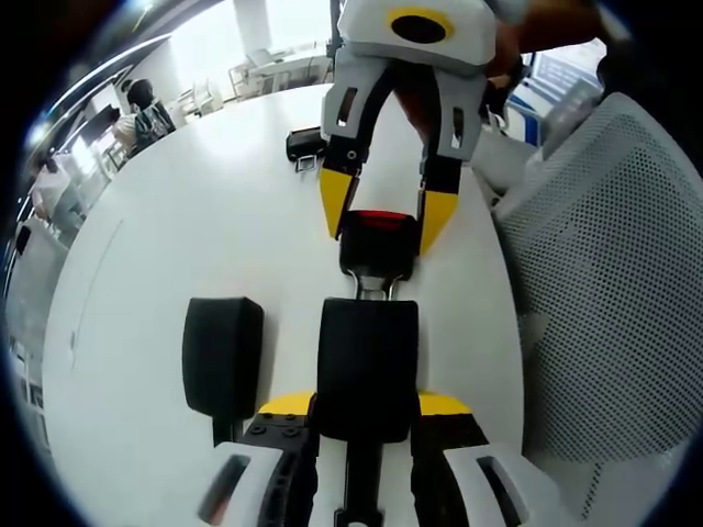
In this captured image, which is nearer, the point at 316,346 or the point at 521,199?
the point at 316,346

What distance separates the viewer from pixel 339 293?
0.15 m

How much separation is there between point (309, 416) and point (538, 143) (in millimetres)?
2237

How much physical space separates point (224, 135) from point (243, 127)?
0.04 m

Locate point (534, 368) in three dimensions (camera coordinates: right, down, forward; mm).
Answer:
(129, 67, 130)

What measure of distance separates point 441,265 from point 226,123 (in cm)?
47.6

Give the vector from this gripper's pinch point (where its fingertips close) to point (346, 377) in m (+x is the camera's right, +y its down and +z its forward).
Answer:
(-0.010, -0.015, -0.019)

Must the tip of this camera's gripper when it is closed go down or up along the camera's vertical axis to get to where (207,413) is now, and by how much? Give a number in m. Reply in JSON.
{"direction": "down", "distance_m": 0.022}

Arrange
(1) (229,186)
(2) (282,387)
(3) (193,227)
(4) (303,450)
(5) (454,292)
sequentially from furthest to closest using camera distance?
1. (1) (229,186)
2. (3) (193,227)
3. (5) (454,292)
4. (2) (282,387)
5. (4) (303,450)

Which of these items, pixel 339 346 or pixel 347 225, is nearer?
pixel 339 346

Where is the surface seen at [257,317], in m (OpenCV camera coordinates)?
(-0.064, 0.024, 0.131)

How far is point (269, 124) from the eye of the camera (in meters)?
0.29

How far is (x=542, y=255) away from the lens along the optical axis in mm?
143

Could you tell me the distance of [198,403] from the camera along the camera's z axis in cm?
10.0

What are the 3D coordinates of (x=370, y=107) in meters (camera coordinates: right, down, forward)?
(0.006, -0.105, 0.114)

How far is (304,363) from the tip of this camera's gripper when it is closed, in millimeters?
42

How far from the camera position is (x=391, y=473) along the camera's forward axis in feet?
0.33

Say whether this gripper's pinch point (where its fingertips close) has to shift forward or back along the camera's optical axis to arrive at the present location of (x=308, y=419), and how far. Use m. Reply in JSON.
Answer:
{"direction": "back", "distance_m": 0.039}

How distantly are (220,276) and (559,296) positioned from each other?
10.25 inches

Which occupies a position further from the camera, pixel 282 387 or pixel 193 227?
pixel 193 227

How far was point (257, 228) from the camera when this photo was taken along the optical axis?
0.600 ft

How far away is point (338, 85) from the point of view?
0.10 meters

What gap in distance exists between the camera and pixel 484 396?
0.12 metres

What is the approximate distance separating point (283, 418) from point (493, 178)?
94.0 centimetres

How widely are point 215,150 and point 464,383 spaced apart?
1.368ft

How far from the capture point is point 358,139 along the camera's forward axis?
4.87 inches

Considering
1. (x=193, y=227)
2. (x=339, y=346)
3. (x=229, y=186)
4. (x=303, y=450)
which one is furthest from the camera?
(x=229, y=186)
